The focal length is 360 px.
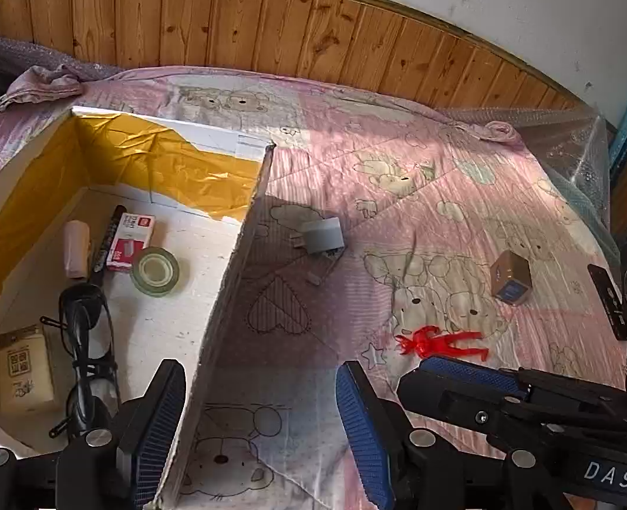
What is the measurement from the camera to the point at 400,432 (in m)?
0.08

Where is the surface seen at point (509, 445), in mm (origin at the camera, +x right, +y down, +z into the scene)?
(76, 68, 106)

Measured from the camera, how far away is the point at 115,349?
0.28 meters

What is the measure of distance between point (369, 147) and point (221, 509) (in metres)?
0.56

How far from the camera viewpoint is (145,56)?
22.79 inches

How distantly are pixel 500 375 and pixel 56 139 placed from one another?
0.42 meters

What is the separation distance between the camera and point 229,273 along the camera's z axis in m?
0.22

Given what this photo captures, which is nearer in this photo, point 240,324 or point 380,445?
point 380,445

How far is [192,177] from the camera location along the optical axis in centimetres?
36.1

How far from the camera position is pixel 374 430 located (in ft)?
0.27

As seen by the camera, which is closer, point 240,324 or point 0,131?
point 240,324

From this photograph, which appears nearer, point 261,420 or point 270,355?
point 261,420

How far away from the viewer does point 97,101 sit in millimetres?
510

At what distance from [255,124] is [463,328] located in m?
0.43

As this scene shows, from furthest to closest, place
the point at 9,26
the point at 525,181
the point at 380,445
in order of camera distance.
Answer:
the point at 525,181, the point at 9,26, the point at 380,445

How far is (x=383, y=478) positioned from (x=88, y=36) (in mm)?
784

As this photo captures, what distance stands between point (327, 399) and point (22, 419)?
273 mm

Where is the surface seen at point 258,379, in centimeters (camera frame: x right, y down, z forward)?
(-4.7, 10.9, 30.1)

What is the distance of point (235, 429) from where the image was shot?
0.27 meters

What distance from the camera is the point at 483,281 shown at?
46.8 cm

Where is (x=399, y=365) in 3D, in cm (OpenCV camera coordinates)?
(8.9, 11.0, 34.6)

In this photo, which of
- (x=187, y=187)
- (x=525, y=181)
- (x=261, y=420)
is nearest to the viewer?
(x=261, y=420)

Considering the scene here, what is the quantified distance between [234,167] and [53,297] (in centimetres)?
22.5
